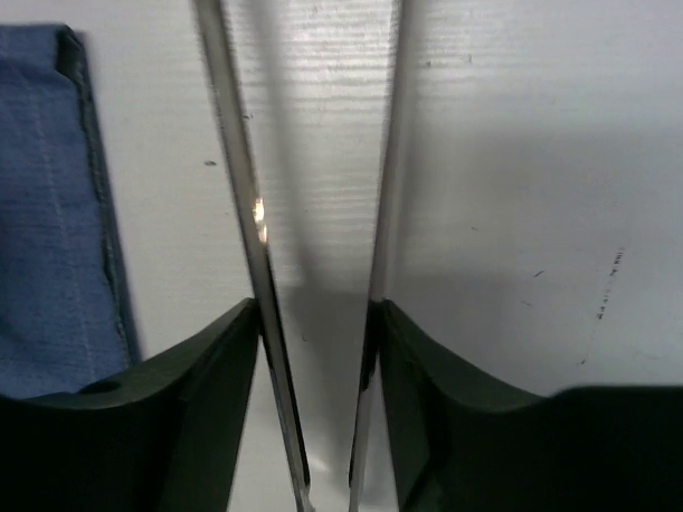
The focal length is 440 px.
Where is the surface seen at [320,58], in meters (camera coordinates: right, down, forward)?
(-0.007, -0.062, 0.139)

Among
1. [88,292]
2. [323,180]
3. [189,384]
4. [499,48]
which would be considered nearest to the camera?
[189,384]

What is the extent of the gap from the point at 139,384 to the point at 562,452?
0.069 meters

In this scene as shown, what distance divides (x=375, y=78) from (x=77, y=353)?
0.166m

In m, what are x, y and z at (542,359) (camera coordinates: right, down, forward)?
(0.072, 0.037, 0.155)

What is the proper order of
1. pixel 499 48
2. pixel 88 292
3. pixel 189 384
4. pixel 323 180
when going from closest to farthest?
1. pixel 189 384
2. pixel 499 48
3. pixel 323 180
4. pixel 88 292

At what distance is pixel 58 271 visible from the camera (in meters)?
0.177

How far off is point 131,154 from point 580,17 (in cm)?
15.2

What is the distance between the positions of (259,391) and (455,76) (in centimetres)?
13.9

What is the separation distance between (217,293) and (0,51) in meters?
0.112

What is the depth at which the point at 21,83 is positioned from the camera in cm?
15.4

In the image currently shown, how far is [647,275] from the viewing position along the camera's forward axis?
14.1cm

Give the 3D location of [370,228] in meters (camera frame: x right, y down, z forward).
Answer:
(0.010, -0.009, 0.152)

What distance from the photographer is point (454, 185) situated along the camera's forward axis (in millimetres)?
143

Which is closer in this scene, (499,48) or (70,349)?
(499,48)

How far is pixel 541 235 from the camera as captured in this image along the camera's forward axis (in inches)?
5.61

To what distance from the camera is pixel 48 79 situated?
15.2 cm

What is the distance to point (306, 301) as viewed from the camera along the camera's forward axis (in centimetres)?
16.5

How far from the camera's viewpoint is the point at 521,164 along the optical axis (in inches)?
5.41

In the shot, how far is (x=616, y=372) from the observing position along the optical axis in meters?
0.152

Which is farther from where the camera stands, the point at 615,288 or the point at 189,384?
the point at 615,288

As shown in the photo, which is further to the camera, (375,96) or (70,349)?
(70,349)

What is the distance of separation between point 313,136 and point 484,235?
6.6 cm
